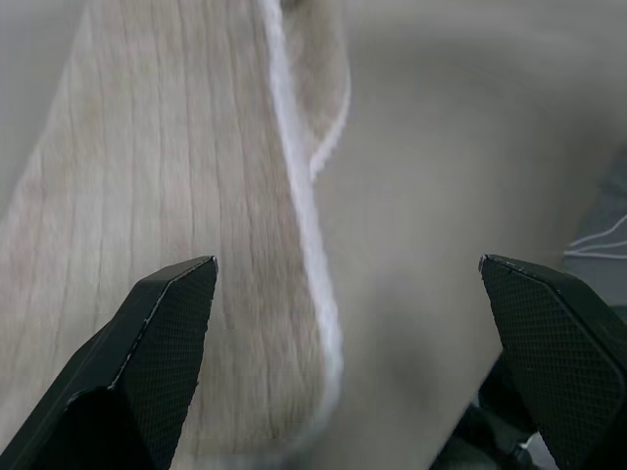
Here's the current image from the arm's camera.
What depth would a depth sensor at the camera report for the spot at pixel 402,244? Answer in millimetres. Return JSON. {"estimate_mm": 176}
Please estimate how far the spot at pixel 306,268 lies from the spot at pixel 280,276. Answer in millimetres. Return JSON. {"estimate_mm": 11}
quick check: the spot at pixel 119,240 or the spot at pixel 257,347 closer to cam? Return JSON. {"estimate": "spot at pixel 257,347"}
